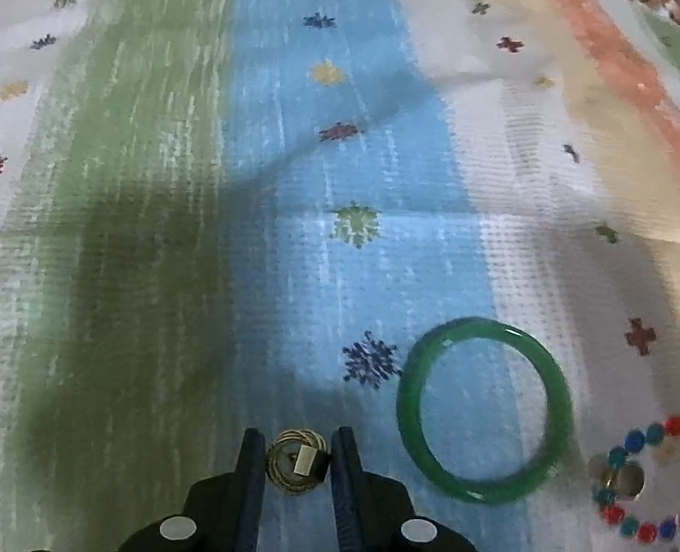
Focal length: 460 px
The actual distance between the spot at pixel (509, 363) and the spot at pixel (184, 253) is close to 0.141m.
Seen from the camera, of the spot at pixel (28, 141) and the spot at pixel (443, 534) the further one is the spot at pixel (28, 141).
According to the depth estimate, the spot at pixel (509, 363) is 0.180m from the camera.
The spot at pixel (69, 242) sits 0.173m from the camera.
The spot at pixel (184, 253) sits 0.180m from the camera.
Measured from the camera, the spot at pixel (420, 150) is 0.225m away.
